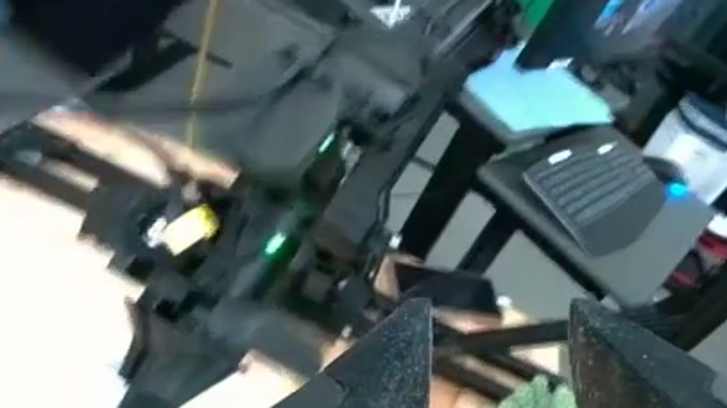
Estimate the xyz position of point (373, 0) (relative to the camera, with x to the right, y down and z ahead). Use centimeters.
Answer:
(2.2, -37.7, 109.3)

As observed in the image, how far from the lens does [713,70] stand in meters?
3.146

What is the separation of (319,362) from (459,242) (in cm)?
83.1

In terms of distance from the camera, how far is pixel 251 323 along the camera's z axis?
0.283m

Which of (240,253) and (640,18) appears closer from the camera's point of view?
(240,253)

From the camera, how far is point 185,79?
8.291ft

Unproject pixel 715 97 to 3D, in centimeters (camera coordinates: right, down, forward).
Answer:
(204.6, -62.5, 313.7)

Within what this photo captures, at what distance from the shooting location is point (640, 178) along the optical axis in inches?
45.40

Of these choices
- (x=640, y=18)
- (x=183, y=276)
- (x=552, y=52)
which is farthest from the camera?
(x=640, y=18)

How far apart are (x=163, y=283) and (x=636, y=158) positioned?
114.0cm

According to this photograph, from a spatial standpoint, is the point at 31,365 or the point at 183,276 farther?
the point at 31,365

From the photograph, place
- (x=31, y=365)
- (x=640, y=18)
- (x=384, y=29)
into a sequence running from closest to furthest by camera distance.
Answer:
1. (x=384, y=29)
2. (x=31, y=365)
3. (x=640, y=18)

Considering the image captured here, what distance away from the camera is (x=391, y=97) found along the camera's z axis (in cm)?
38.1

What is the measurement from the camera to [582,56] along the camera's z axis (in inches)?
35.47

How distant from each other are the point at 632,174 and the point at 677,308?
26.19 inches

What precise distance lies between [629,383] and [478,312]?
729 millimetres

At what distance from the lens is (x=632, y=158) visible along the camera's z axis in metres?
1.209

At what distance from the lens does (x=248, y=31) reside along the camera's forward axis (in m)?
3.037

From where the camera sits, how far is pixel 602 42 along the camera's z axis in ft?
2.995

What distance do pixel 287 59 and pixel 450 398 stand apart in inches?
19.19

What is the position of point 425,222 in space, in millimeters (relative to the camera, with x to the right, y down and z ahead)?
(118, 36, 1085)

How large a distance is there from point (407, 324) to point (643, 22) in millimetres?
1059

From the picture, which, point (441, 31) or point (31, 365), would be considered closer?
point (441, 31)
